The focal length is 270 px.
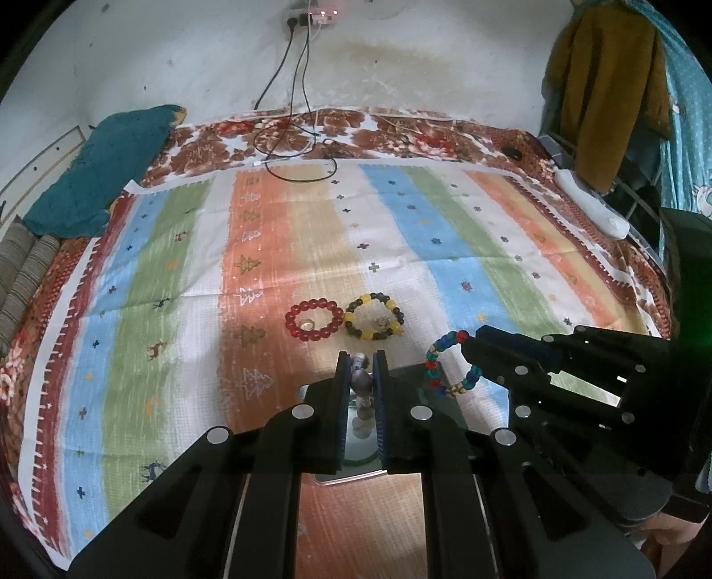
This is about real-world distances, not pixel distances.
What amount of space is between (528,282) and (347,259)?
13.48 inches

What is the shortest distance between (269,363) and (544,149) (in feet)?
4.45

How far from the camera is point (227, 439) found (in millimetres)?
62

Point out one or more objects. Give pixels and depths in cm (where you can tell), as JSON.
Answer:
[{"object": "cloth", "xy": [276, 250], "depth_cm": 42.6}, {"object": "multicolour glass bead bracelet", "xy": [438, 361]}, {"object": "teal blanket", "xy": [103, 178]}, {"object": "red bead bracelet", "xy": [312, 320]}, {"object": "striped bedsheet", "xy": [445, 250], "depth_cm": 47.3}, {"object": "black-and-yellow bead bracelet", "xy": [374, 316]}]

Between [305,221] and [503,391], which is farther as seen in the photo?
[305,221]

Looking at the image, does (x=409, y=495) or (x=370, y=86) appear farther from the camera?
(x=370, y=86)

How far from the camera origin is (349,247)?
446 mm

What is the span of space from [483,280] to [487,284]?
10 millimetres

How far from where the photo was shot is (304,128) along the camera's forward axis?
764 mm

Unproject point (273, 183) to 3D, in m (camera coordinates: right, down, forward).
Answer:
(-0.198, -0.248, 0.560)

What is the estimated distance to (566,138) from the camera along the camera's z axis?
858mm

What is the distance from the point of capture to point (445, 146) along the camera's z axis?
2.729 ft

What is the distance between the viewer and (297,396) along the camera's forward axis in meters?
0.27

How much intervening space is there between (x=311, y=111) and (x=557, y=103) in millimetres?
1158

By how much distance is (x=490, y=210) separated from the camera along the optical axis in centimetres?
60.9

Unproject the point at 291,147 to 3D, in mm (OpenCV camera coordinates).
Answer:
(-201, -427, 697)

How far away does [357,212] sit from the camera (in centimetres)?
51.9

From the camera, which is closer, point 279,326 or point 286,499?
point 286,499
